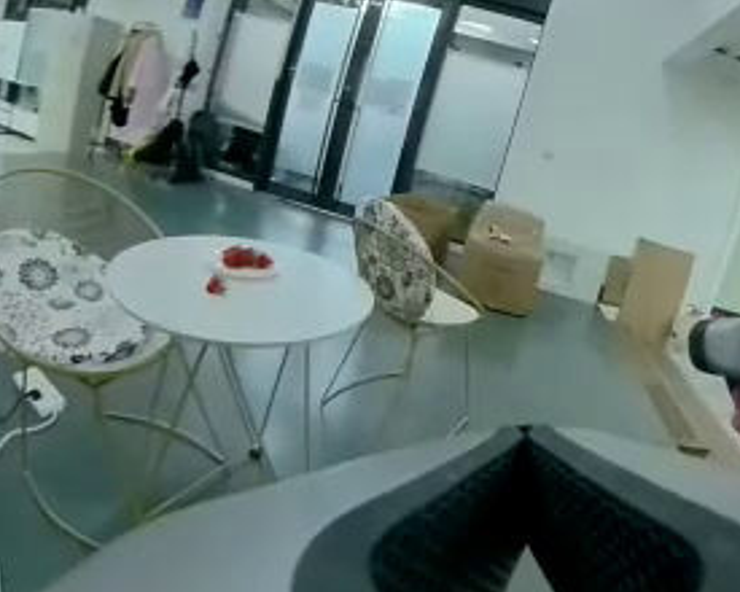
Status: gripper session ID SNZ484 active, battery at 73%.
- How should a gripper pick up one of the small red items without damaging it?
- Gently, with a light grip.
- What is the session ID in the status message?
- SNZ484
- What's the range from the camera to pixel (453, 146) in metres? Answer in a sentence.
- It's about 3.81 meters away.
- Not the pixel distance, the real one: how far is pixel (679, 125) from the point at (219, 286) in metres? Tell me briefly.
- Somewhere around 3.87 meters.
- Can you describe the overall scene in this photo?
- This is an indoor room with a grey-green floor, a small white table and two wire-framed chairs with floral cushions. Behind them are dark-framed glass doors, cardboard boxes and clothes hanging on a rack. Part of a dark gripper shows at the bottom of the view.
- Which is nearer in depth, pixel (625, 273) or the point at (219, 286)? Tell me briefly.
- The point at (219, 286), by the look of it.
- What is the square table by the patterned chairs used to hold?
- The table by the patterned chairs is round, not square, and it holds a plate with red items.
